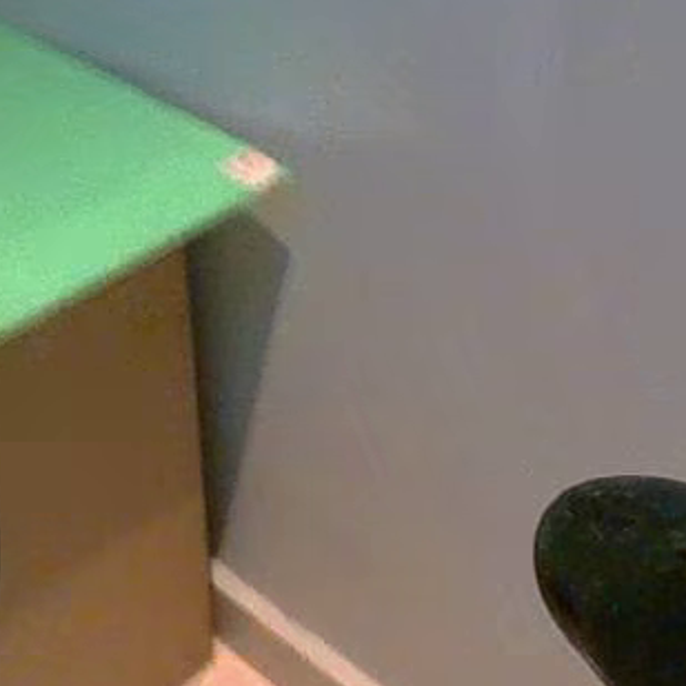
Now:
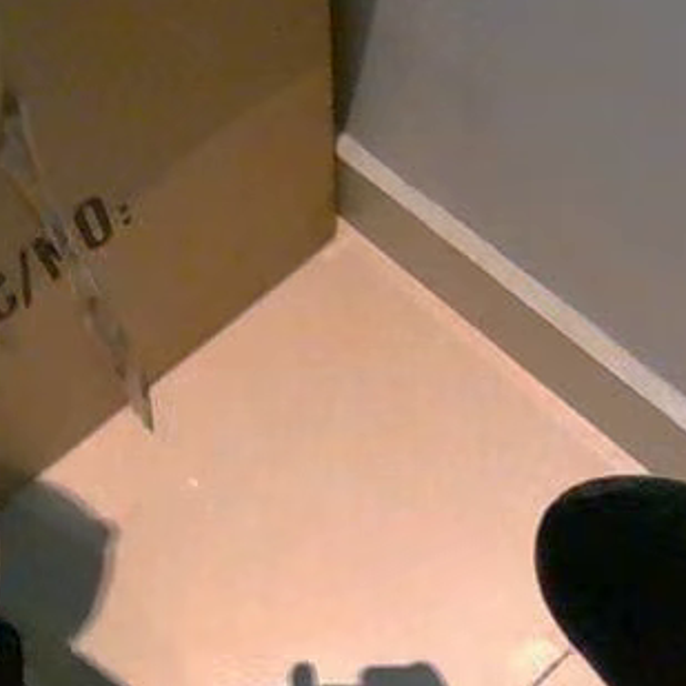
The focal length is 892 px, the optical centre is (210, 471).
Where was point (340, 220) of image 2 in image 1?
[216, 642]
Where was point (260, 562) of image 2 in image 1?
out of view
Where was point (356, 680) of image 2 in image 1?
out of view
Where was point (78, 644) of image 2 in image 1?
out of view
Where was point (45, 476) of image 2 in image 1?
out of view
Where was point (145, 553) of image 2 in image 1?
out of view
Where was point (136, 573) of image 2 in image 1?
out of view
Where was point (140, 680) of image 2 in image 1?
out of view
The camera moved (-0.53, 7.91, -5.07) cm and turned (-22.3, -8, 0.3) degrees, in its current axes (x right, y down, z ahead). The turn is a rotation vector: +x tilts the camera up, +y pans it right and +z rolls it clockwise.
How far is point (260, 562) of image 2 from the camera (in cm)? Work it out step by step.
Match in image 1: out of view, so can't triangulate
Depth ≈ 77.4 cm
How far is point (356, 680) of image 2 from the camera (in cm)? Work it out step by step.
Match in image 1: out of view, so can't triangulate
Depth ≈ 73.0 cm
